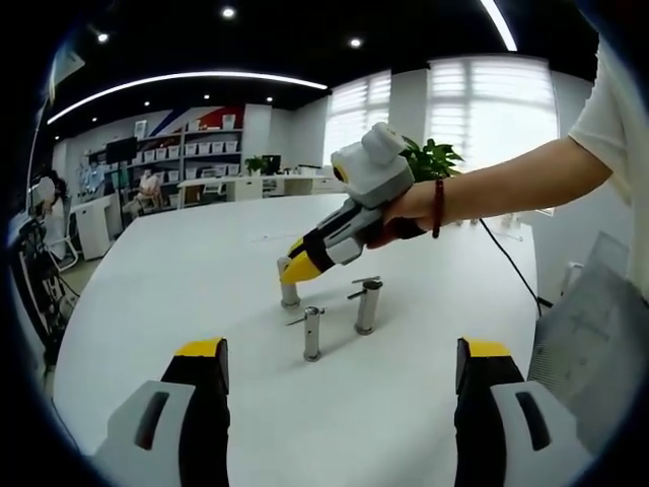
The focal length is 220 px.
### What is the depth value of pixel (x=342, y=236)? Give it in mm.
About 216 mm

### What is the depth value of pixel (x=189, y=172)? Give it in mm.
About 3880 mm

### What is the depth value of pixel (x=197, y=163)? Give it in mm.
About 3929 mm

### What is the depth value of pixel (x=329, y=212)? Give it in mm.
About 841 mm

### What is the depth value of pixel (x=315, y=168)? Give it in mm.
About 3997 mm

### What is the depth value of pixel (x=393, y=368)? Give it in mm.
About 192 mm

